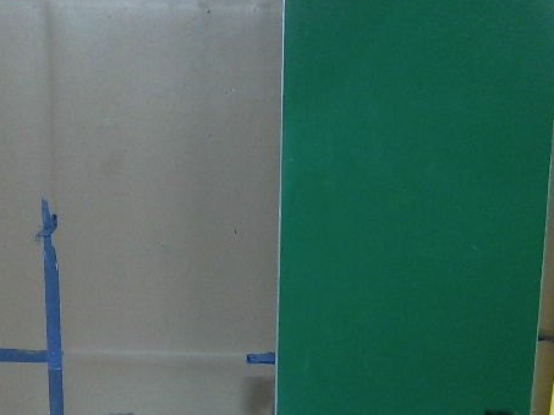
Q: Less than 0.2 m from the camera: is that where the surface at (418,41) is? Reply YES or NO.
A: NO.
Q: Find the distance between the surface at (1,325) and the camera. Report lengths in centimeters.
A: 40
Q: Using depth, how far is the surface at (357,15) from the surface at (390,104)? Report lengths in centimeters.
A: 5
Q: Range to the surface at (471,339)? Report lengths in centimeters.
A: 32
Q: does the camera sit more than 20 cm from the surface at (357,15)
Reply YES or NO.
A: YES.
